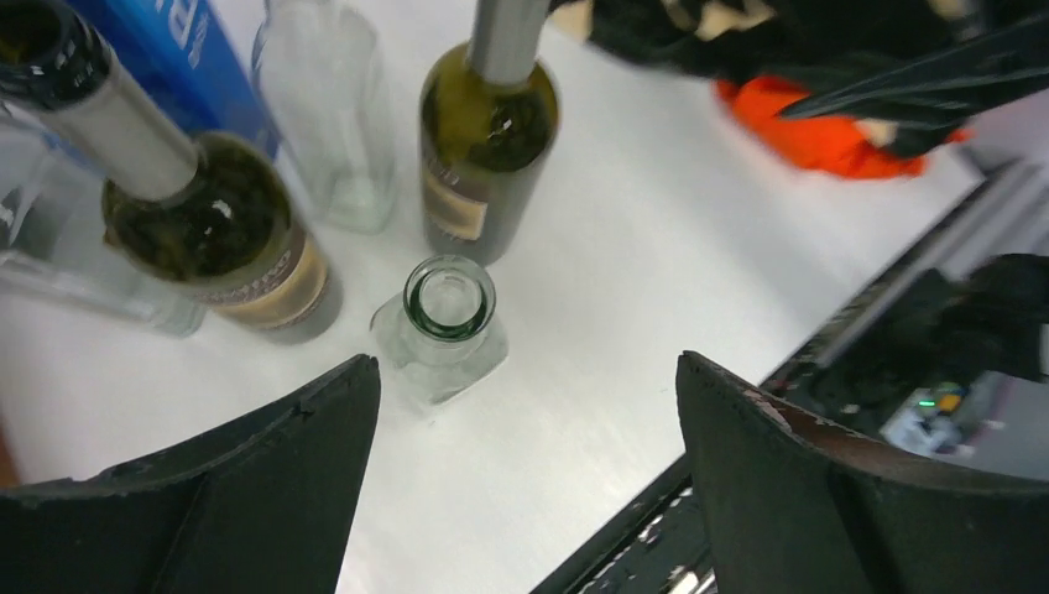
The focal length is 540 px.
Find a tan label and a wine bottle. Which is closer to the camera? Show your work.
Tan label: at (275, 302), depth ≈ 28.6 cm
Wine bottle: at (490, 95), depth ≈ 24.5 cm
Depths: 24.5 < 28.6
Closer: wine bottle
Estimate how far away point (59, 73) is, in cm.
13.9
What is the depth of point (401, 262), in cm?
43.5
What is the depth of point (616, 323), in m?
0.457
